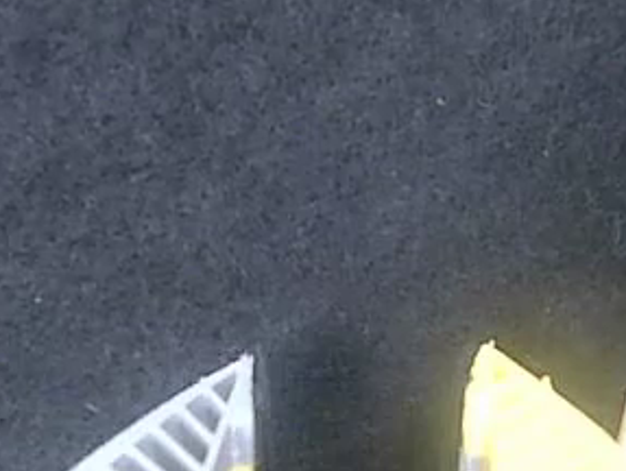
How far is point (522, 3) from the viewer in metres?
0.138

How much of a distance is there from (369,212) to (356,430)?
0.031m

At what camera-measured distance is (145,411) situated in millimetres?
135

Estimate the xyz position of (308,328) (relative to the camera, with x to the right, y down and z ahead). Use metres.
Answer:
(-0.001, 0.013, 0.137)

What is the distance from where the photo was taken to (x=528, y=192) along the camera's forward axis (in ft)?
0.459

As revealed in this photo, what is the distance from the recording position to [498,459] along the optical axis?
104mm

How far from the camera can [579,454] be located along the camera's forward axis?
0.104m

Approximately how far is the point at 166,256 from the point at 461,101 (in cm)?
4.6

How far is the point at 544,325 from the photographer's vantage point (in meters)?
0.142

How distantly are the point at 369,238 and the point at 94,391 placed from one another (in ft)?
0.139

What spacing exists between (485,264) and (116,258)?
51mm

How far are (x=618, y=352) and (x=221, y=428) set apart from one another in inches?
2.53

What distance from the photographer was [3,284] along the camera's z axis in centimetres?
13.2

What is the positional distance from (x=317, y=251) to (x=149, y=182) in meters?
0.024

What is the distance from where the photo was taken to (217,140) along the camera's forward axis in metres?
0.134

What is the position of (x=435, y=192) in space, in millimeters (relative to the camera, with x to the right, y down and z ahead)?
(17, -6, 138)

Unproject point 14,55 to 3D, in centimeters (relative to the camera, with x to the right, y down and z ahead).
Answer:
(-3.8, -2.3, 13.0)

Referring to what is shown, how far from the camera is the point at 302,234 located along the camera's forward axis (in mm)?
136
